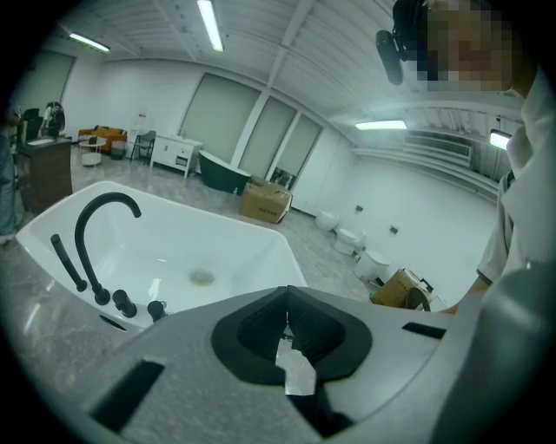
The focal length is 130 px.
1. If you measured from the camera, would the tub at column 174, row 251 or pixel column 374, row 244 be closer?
That would be the tub at column 174, row 251.
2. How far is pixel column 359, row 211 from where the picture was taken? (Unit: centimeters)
336 cm, roughly.
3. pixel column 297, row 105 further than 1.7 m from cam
yes
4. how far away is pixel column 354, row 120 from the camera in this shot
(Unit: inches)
Somewhere near 98 in.
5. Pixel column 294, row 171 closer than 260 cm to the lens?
no
